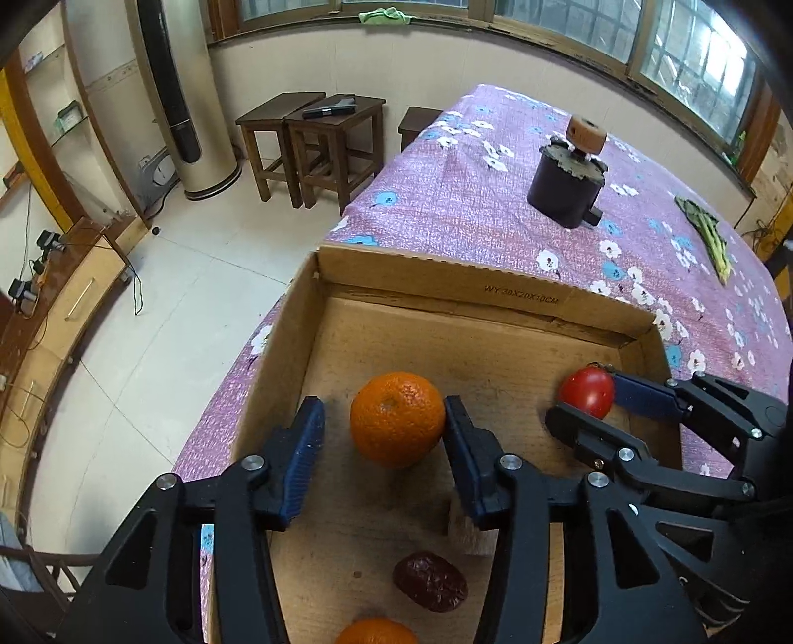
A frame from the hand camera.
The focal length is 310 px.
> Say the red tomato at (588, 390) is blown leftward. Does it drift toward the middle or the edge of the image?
The middle
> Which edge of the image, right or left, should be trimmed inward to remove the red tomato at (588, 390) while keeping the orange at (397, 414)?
Right
